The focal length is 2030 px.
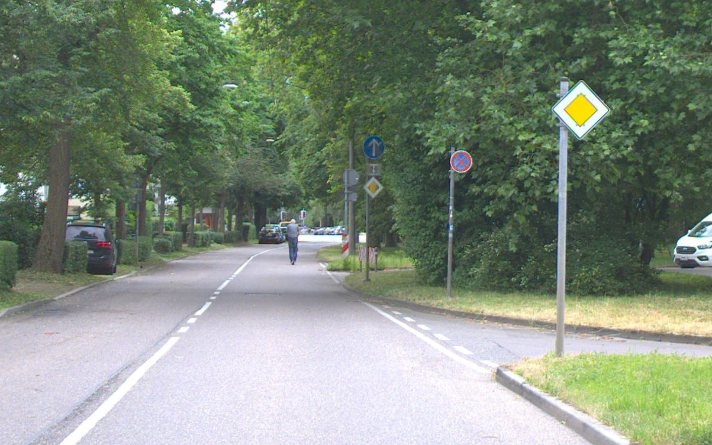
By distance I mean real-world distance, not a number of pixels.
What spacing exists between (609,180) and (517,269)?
3806mm

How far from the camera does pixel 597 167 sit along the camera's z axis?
43.9 m

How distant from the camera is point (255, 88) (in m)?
79.2

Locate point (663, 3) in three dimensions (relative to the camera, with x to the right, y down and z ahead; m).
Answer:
(5.84, -4.14, 38.55)

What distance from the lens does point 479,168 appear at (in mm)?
42015

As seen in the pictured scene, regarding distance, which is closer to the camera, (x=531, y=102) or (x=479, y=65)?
(x=531, y=102)

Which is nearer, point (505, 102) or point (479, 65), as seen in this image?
point (505, 102)

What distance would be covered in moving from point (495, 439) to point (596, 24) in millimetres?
25731

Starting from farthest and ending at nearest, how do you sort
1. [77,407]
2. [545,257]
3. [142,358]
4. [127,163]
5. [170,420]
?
[127,163] → [545,257] → [142,358] → [77,407] → [170,420]

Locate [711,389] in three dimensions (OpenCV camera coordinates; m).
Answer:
(2.70, 1.26, 15.35)

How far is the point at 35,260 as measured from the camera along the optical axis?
42.3 metres

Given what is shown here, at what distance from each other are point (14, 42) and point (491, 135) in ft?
32.9

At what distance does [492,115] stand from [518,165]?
49.2 inches

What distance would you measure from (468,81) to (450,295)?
4.11 meters

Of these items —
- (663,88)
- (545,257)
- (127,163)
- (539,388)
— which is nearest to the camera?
(539,388)

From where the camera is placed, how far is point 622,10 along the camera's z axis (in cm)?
3979

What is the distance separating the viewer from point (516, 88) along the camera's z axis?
38565 mm

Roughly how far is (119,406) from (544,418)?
3633 mm

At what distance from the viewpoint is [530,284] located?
4085 centimetres

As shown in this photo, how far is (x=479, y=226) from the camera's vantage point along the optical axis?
43.6 meters

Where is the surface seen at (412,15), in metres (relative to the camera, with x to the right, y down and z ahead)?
(1.43, -5.23, 51.57)

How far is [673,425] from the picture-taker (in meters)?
13.4
